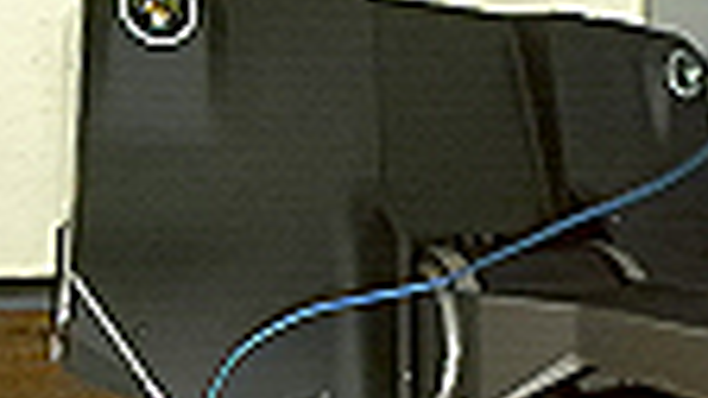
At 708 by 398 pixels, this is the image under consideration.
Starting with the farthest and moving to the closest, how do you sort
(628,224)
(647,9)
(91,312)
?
(647,9)
(628,224)
(91,312)

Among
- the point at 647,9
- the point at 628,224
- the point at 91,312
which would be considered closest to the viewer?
the point at 91,312

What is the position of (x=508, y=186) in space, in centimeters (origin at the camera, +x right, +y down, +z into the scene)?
(15.1, -1.2, 54.9)

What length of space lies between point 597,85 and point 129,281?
46.7 centimetres

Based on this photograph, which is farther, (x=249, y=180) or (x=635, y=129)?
(x=635, y=129)

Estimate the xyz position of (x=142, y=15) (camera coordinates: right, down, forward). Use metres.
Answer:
(-0.154, -0.135, 0.430)

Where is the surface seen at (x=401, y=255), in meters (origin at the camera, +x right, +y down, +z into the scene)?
(0.035, 0.041, 0.414)

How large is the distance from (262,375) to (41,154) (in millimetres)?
421

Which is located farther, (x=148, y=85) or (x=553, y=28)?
(x=553, y=28)

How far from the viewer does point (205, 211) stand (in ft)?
1.411

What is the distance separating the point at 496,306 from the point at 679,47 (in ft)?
1.467

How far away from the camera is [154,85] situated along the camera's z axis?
434mm

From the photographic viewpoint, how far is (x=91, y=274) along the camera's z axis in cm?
40.5

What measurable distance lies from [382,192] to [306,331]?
12.2 centimetres

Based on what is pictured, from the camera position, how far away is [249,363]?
0.414 m

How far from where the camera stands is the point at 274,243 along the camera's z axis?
17.12 inches

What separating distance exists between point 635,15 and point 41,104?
0.907 m

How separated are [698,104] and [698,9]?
0.984 feet

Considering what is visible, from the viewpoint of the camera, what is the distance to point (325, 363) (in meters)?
0.424

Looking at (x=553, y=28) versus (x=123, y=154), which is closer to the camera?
(x=123, y=154)

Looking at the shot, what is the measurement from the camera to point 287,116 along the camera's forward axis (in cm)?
45.7

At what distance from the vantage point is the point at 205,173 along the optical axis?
1.427ft

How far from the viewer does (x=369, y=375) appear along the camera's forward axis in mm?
422
